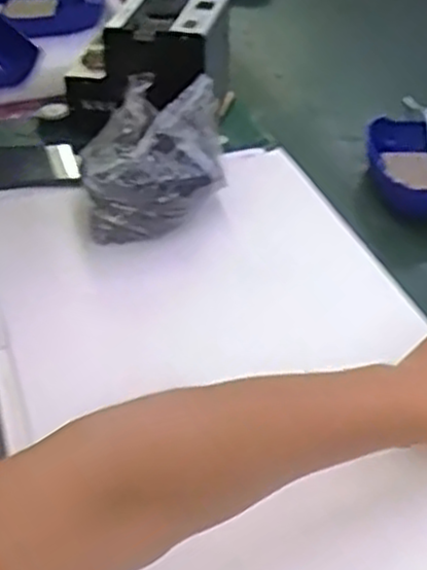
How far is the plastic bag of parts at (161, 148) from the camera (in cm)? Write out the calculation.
Endpoints: (146, 72), (146, 239)
True size ≈ 18.1 cm
Size in pixels = 239 − 72 = 167 px
Focal length ≈ 780 px
Depth = focal length × true size / size in pixels = 780 × 18.1 / 167 = 84.5 cm
